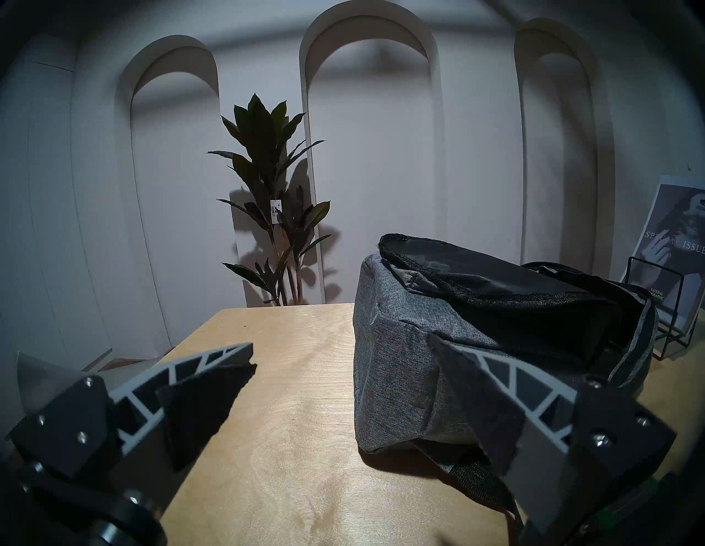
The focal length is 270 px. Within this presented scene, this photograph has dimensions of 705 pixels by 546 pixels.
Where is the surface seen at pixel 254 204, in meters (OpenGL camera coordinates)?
(-0.535, 0.389, -1.513)

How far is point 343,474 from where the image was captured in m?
0.235

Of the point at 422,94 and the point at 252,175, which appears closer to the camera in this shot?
the point at 252,175

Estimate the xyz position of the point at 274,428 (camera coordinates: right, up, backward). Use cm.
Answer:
(-8.5, -18.4, -29.7)

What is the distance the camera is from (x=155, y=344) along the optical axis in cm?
187.1

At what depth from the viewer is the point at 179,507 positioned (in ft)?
0.629

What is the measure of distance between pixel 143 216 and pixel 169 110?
762mm

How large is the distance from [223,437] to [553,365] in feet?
1.130

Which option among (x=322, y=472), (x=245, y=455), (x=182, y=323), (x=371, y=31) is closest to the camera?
(x=322, y=472)

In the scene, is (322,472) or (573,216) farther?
(573,216)

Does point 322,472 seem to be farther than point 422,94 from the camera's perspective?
No

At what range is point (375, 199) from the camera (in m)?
1.739

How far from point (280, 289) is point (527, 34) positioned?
241.5 centimetres

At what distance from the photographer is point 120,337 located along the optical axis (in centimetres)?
180.5

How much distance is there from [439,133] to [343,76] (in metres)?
0.698

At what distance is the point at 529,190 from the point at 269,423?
6.818ft

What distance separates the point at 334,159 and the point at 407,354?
1679 millimetres

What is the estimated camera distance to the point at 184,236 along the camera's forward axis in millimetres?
1789

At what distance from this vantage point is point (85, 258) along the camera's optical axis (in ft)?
5.343

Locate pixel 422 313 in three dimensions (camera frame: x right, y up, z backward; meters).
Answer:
(0.059, -0.034, -0.210)

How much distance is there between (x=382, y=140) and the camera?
5.407ft

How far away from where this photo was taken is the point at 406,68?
153.4cm

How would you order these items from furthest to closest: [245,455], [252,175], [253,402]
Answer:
[252,175], [253,402], [245,455]
